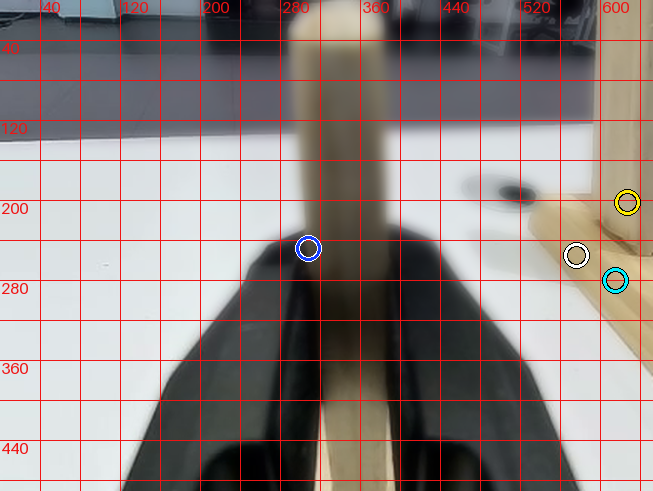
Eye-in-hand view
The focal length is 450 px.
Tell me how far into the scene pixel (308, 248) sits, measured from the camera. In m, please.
0.071 m.

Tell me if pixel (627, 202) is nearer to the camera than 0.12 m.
no

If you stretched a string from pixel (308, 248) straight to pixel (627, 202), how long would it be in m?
About 0.199 m.

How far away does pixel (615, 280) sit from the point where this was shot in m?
It's 0.193 m away.

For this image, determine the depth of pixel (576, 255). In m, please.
Looks like 0.217 m.

